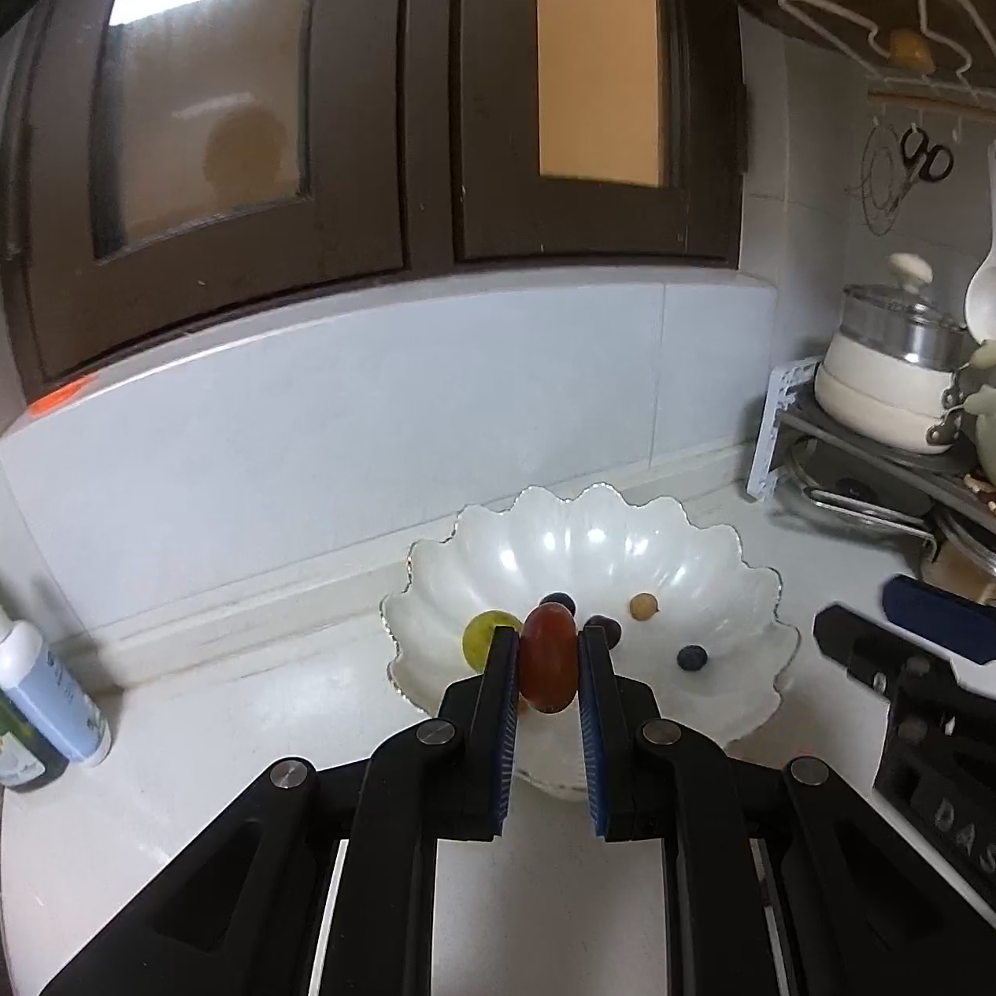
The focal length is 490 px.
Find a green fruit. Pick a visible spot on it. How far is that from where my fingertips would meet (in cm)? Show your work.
Where the fingertips would meet: at (547, 642), depth ≈ 13.1 cm
Green fruit: at (475, 634), depth ≈ 32.0 cm
Ahead = object depth - fingertip depth = 32.0 - 13.1 = 18.9 cm
Right of the fingertips ≈ -4.9 cm
Down from the fingertips ≈ 4.5 cm
Total distance = √(ahead² + right² + down²) = √(18.9² + (-4.9)² + 4.5²) = 20.0 cm
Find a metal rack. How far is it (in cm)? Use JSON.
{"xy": [790, 413], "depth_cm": 45.6}
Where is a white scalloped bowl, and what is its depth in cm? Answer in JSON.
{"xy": [598, 548], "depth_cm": 43.0}
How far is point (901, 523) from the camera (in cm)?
40.3
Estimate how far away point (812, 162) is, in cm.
39.8
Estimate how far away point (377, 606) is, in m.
0.406
